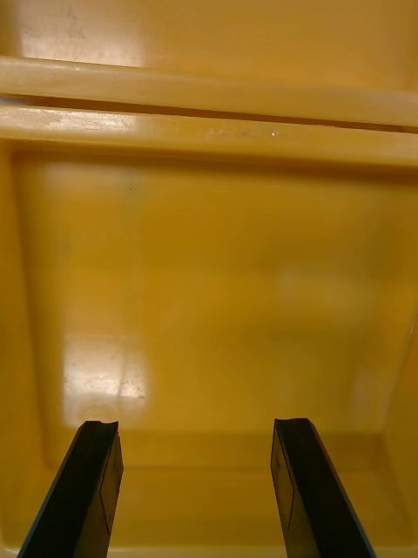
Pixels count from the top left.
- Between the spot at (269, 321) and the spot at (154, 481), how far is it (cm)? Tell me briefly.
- The direct distance between the spot at (154, 481) and the spot at (269, 321) works out to 17.4cm.
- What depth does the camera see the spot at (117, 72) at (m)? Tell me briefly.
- Measured from the camera, the spot at (117, 72) is 0.152m away.
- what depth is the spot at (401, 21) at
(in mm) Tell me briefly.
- The distance between the lens and the spot at (401, 21) is 205mm.
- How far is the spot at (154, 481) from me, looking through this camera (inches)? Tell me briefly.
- The camera is separated from the spot at (154, 481) by 11.6in.
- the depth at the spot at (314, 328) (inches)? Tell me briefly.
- Relative to the camera, the spot at (314, 328) sits at a depth of 10.6in.
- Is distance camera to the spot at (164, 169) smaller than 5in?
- No.
